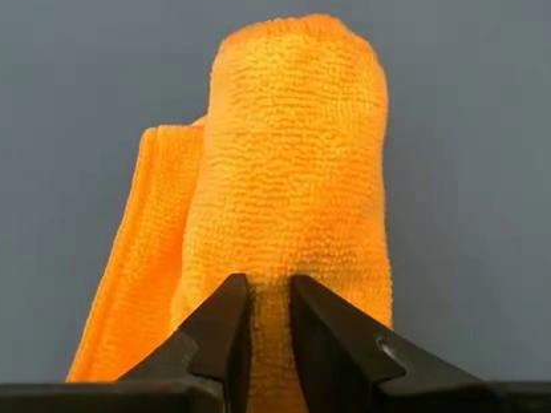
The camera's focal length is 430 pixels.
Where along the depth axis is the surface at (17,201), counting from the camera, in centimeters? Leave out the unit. 17.8
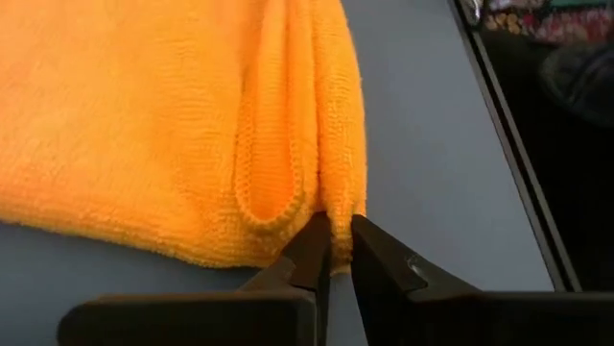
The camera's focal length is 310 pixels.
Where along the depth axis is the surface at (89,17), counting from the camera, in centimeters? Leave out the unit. 12.3
